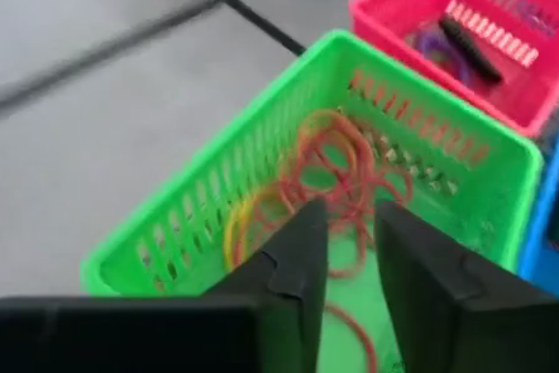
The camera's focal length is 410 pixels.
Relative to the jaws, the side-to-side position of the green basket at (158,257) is 0.065 m left.
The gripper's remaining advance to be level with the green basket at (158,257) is 0.025 m.
